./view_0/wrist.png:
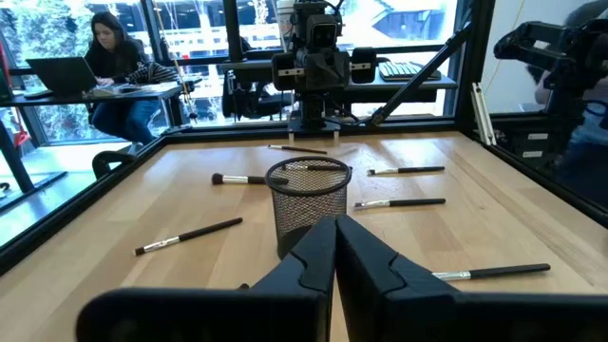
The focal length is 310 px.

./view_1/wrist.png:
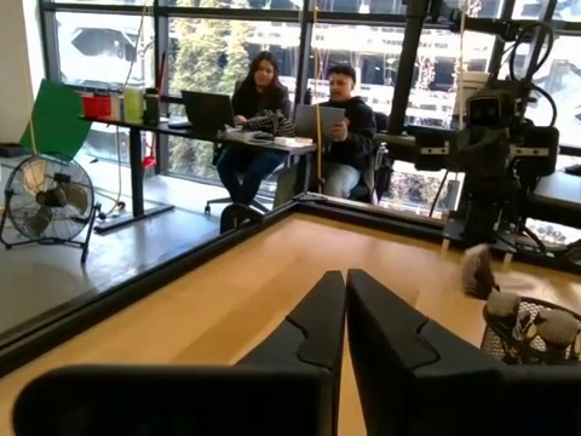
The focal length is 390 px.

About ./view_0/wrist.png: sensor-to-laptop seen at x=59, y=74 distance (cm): 205.2
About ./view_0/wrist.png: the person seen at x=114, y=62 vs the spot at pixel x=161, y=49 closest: person seen at x=114, y=62
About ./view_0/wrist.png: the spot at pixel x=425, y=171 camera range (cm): 55.3
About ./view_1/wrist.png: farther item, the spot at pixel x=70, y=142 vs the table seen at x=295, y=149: spot at pixel x=70, y=142
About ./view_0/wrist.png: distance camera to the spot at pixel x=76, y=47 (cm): 292.9
